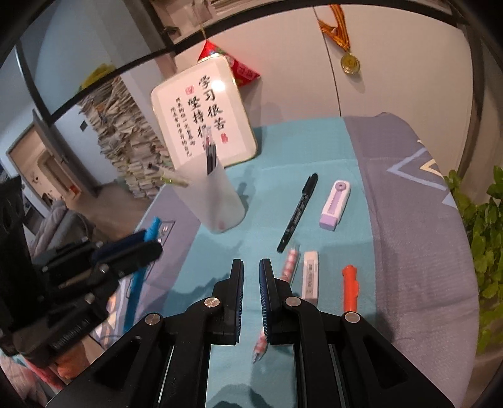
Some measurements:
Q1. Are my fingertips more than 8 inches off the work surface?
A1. No

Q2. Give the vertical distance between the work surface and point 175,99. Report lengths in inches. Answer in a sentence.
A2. It's 6.7 inches up.

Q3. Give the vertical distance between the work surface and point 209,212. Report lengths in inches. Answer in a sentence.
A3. Its height is 1.7 inches.

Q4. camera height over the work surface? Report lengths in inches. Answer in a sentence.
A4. It's 8.0 inches up.

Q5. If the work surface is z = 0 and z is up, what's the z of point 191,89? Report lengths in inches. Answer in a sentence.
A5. Its height is 6.8 inches.

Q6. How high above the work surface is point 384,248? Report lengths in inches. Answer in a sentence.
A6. It's 0.0 inches up.

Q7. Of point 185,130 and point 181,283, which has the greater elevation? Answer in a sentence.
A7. Point 185,130 is higher.

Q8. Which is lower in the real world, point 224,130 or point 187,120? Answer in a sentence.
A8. It's point 224,130.

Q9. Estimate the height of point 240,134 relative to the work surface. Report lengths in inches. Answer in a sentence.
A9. It's 2.1 inches up.

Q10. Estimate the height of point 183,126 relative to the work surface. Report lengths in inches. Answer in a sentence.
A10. It's 4.3 inches up.

